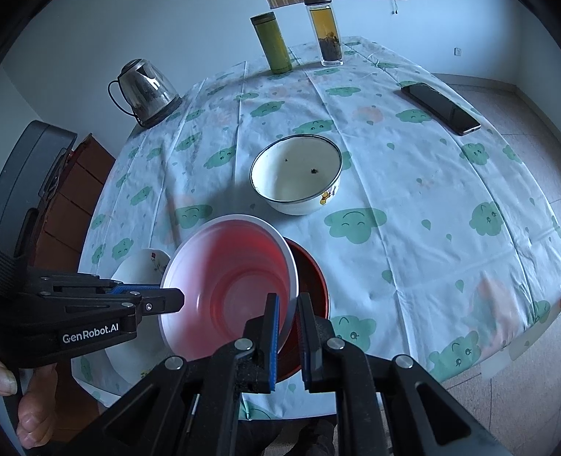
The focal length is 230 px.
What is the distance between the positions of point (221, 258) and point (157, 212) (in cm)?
25.1

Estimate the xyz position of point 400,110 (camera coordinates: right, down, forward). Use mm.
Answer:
(207, -208, 314)

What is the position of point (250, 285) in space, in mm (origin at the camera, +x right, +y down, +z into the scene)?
(-26, 49, 186)

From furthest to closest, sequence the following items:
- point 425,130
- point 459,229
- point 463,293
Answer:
point 425,130 > point 459,229 > point 463,293

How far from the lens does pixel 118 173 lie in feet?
1.75

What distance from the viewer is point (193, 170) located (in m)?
0.38

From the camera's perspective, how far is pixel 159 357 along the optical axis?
0.723ft

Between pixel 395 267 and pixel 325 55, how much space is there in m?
0.54

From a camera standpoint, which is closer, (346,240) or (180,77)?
(346,240)

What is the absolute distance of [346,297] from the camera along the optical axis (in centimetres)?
20.7

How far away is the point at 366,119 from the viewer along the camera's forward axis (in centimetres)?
32.1

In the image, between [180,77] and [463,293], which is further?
[180,77]

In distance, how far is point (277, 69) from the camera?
0.50 m

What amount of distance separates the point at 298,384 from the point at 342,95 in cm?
46.5

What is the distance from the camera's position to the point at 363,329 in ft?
0.61

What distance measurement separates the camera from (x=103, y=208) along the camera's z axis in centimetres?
46.8

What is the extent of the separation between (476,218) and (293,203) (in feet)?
0.74

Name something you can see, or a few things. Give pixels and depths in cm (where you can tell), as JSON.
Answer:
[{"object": "tea bottle", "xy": [326, 30]}, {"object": "dark red bowl", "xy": [311, 282], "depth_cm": 15.8}, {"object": "black phone", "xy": [441, 108], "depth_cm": 28.7}, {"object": "glass kettle", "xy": [146, 88]}, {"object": "wooden cabinet", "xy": [77, 187]}, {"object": "green flask", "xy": [274, 43]}]
